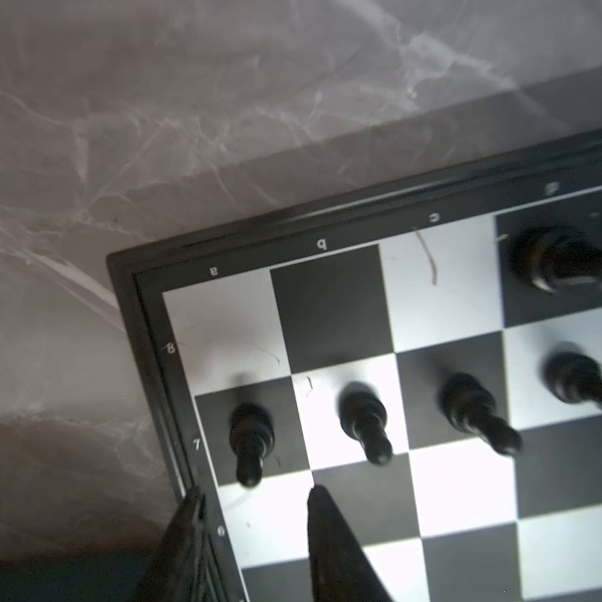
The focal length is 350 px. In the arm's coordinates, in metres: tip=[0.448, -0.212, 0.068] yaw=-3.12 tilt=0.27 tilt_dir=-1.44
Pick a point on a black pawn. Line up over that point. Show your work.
Black pawn: at (250, 433)
Going straight down, the gripper lands at: (255, 475)
Error right in the image ≈ -0.003 m
Error up in the image ≈ 0.005 m
Image right, in the arm's axes = (cos(yaw), sin(yaw)) = (cos(-3.12), sin(-3.12)) = (-1.000, -0.022)
Image up, in the arm's axes = (-sin(yaw), cos(yaw)) = (0.022, -1.000)
Move = error right · image right + error up · image up = -0.003 · (-1.000, -0.022) + 0.005 · (0.022, -1.000) = (0.003, -0.005) m
Goal = tip + move = (0.448, -0.212) + (0.003, -0.005) = (0.451, -0.217) m
Length of the move = √(0.003² + (-0.005)²) = 0.006 m
Lined up before moving (within 0.02 m)? 0.006 < 0.02, so yes
